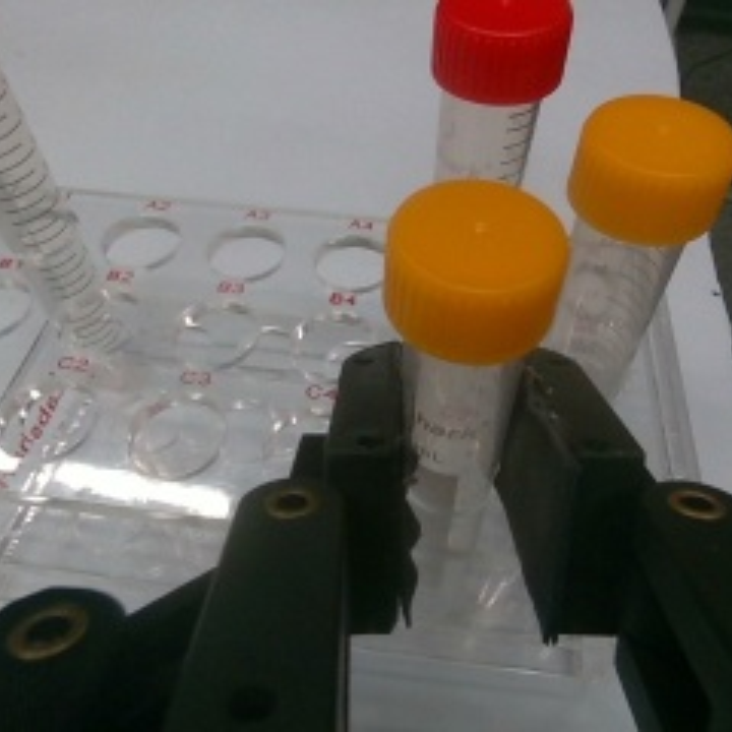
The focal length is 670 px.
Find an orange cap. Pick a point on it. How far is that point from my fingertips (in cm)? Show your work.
Where the fingertips would meet: at (441, 404), depth ≈ 11.2 cm
Orange cap: at (477, 248), depth ≈ 6.0 cm
Ahead = object depth − fingertip depth = 6.0 − 11.2 = -5.2 cm
Right of the fingertips ≈ -0.1 cm
Down from the fingertips ≈ -1.7 cm
Straight-line distance = √(ahead² + right² + down²) = √((-5.2)² + (-0.1)² + (-1.7)²) = 5.5 cm
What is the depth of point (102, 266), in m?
0.143
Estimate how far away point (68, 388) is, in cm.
12.4
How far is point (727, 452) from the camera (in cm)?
20.1
